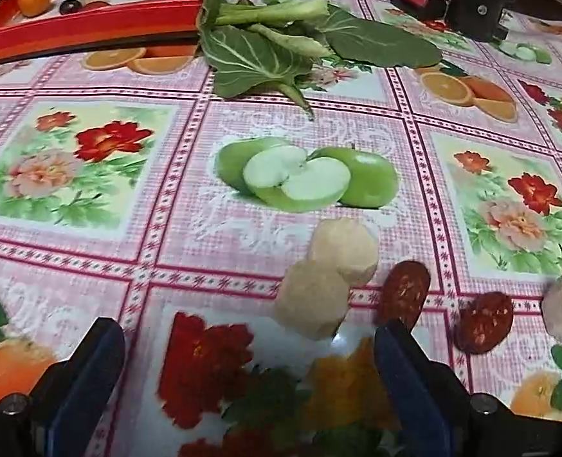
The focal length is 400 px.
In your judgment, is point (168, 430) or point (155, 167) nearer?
point (168, 430)

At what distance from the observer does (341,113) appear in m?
0.216

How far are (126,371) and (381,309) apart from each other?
8.8cm

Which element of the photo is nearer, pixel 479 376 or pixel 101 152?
pixel 479 376

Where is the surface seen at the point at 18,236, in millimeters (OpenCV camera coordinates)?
(-112, 4, 144)

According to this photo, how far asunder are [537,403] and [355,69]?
0.226 metres

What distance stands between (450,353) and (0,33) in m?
0.345

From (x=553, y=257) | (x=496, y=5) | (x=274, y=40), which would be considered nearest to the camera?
(x=553, y=257)

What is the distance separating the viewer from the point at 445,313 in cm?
14.2

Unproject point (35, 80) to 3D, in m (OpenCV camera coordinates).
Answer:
(-0.168, -0.103, 0.223)

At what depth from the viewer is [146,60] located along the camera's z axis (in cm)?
24.3

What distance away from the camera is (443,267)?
0.512 ft

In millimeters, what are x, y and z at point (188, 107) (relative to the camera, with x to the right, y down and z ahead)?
(-51, -67, 210)

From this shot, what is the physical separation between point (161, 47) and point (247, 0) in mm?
126

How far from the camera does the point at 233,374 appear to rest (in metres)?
0.121

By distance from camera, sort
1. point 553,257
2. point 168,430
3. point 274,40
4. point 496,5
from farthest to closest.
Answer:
1. point 496,5
2. point 274,40
3. point 553,257
4. point 168,430

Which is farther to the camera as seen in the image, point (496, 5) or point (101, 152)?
point (496, 5)

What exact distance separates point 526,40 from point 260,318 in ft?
1.478

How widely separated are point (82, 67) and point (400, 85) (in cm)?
21.9

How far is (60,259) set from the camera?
140mm

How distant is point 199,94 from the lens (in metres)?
0.218

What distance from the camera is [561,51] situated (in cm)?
35.5

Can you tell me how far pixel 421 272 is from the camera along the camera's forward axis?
0.445 ft
